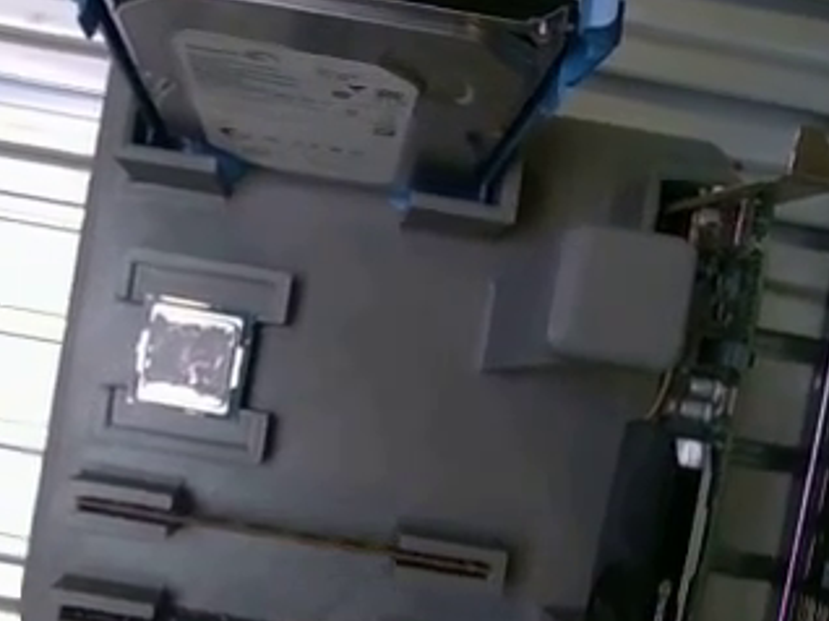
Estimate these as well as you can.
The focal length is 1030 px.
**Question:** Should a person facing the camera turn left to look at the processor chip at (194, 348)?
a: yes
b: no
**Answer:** b: no

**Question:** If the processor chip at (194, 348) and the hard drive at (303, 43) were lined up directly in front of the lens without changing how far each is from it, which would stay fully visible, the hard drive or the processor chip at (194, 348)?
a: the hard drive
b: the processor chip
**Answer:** a: the hard drive

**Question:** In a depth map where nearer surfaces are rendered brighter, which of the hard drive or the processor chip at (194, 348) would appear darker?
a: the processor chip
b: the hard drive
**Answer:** a: the processor chip

